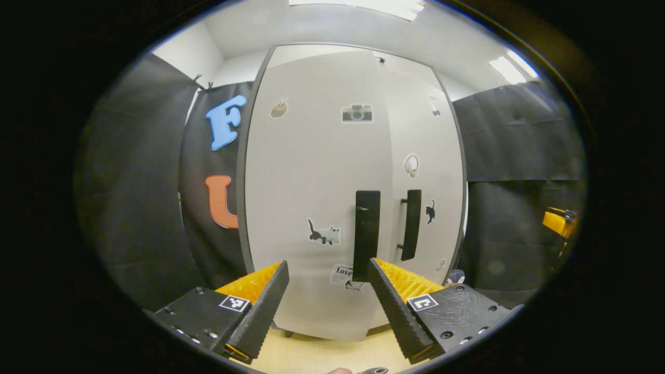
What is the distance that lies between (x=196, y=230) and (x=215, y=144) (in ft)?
1.790

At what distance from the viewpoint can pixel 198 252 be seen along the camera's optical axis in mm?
641

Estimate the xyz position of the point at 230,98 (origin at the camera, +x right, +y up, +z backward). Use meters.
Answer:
(-0.619, 0.632, -0.726)

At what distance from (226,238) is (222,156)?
49.7cm

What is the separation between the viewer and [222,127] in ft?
2.364

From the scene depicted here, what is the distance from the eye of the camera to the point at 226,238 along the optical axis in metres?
0.717

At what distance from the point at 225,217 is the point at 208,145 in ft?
1.509

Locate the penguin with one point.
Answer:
(456, 278)

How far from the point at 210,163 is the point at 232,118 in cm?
31.5

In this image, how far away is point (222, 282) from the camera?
2.214 feet

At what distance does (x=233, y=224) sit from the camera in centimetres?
73.2

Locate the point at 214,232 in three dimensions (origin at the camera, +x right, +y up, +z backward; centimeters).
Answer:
(-62.3, -25.5, -69.4)

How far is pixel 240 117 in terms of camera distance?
0.749m

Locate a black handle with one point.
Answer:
[367, 234]

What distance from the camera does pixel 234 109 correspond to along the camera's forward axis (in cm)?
73.5

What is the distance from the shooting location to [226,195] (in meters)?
0.728
